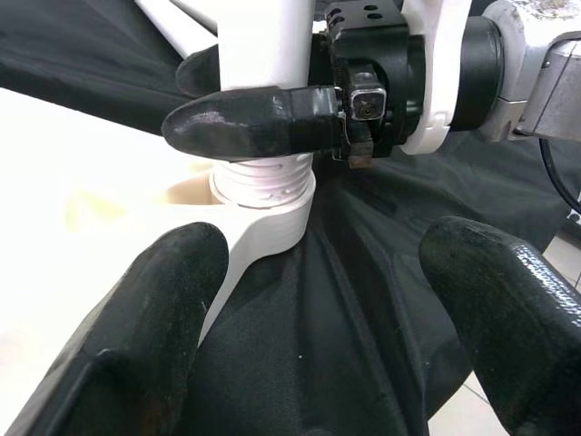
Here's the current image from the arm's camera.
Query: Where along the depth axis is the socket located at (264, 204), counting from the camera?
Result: 17.5cm.
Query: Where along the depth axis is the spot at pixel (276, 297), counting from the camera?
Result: 16.8cm.
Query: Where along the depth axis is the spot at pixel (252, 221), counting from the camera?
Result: 17.0cm.
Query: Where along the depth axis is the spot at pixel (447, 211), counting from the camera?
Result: 23.6cm.
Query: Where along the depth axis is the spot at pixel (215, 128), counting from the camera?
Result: 12.4cm.
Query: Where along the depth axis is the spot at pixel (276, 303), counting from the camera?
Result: 16.5cm.
